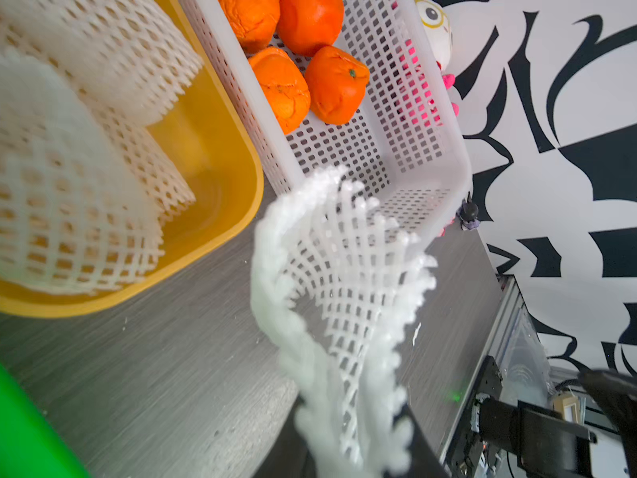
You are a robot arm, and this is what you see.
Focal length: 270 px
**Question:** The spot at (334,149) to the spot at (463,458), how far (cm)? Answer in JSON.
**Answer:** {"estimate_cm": 48.0}

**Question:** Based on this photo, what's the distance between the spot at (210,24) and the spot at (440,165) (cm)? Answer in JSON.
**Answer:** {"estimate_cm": 30.2}

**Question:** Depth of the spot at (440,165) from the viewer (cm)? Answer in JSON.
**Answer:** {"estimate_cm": 35.3}

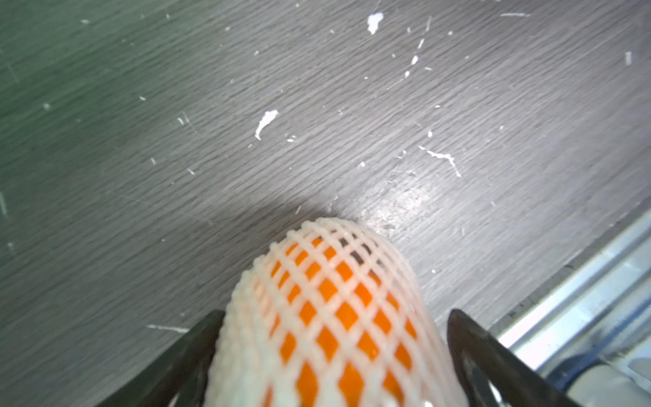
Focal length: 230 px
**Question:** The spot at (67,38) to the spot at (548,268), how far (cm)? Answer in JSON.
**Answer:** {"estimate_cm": 29.1}

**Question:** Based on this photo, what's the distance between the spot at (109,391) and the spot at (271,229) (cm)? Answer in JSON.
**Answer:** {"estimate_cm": 10.5}

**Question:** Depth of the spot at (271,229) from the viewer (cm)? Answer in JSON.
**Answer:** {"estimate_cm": 11.7}

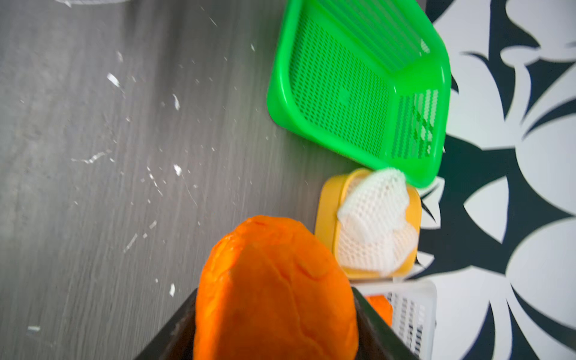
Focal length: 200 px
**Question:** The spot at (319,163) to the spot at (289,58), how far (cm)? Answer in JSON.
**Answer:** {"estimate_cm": 18.5}

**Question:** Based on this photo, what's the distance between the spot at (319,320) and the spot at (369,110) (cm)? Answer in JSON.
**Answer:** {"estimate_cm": 43.0}

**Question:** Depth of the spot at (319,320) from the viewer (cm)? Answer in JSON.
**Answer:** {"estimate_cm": 6.5}

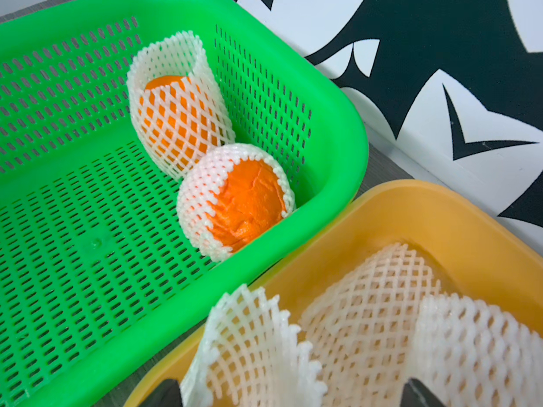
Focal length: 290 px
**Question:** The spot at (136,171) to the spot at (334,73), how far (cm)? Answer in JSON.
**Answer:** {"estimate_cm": 23.9}

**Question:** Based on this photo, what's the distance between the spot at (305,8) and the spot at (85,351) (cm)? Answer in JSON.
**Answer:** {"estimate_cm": 36.6}

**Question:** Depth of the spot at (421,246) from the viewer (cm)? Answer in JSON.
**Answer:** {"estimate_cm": 21.2}

